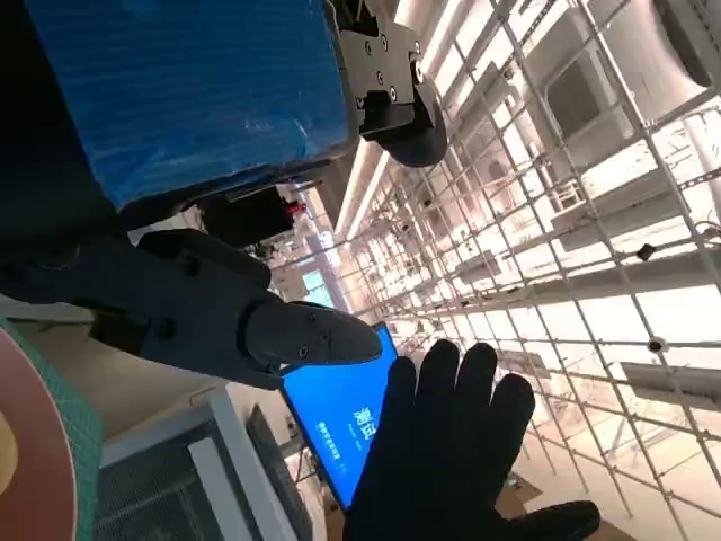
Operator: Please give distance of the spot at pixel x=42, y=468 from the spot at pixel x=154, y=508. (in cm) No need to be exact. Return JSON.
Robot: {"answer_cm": 102}
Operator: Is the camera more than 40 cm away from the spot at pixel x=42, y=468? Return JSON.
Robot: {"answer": false}
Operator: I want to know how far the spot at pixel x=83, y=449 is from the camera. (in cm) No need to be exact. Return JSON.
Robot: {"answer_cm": 49}
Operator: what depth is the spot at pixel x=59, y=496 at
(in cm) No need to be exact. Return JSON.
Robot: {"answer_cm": 29}
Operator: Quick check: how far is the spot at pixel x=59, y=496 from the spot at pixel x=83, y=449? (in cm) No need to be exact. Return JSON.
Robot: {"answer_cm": 23}
